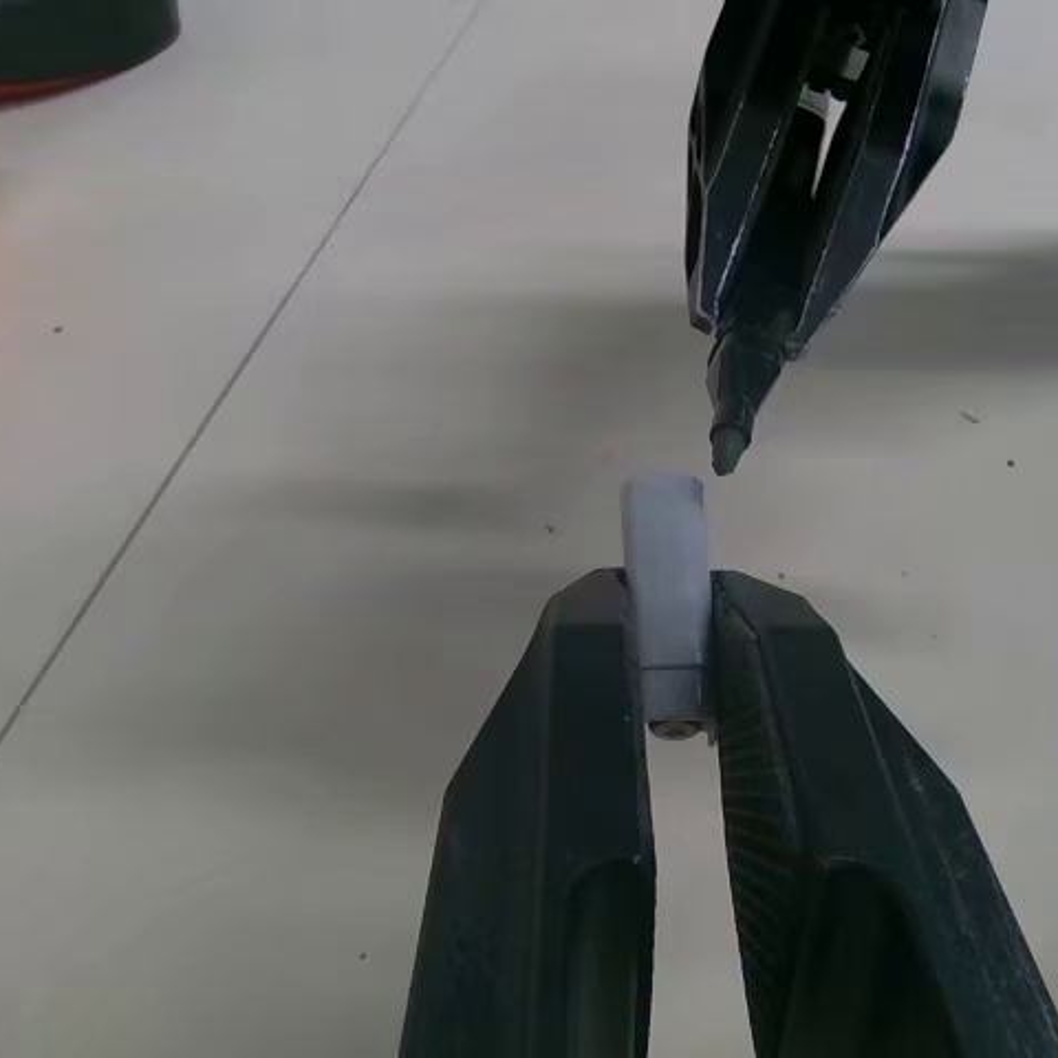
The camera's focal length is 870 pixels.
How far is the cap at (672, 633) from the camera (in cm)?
9.5
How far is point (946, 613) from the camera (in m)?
0.19
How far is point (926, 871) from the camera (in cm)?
6.0
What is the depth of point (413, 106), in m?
0.41
